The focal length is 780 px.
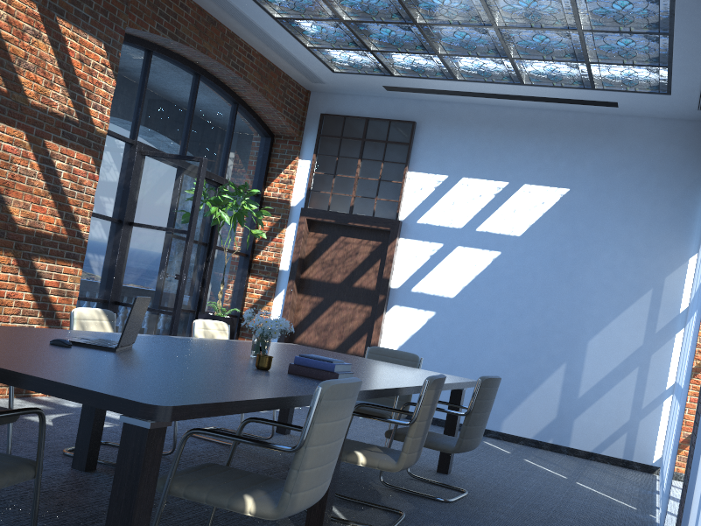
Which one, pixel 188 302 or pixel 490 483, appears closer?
pixel 490 483

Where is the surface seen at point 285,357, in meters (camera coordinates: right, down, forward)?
(-0.44, 0.65, 5.33)

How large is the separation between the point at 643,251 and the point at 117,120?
585 cm

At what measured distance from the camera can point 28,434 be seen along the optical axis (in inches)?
208

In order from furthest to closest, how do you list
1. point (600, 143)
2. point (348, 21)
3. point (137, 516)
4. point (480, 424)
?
point (600, 143) > point (348, 21) > point (480, 424) > point (137, 516)

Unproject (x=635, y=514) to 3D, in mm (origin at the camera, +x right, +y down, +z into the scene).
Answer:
(2286, 2010, 5999)

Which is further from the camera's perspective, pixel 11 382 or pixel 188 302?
pixel 188 302

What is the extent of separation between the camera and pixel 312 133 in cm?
1051

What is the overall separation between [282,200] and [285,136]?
87 centimetres

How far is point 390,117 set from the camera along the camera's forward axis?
10.1m

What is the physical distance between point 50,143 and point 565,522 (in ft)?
16.5

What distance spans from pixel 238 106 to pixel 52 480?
6.39m

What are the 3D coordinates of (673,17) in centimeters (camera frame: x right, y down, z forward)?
(262, -199, 632)

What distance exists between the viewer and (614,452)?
28.1 ft

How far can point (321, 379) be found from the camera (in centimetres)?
412

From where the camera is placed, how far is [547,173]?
30.4 feet

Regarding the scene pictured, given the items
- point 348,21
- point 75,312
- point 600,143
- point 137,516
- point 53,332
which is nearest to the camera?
point 137,516

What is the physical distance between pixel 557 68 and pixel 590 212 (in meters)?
1.85

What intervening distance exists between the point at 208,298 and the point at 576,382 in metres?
4.62

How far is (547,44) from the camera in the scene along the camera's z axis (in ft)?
24.3

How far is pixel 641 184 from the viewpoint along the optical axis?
8.84 meters

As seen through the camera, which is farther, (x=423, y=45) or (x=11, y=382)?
(x=423, y=45)

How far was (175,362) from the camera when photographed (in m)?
3.75
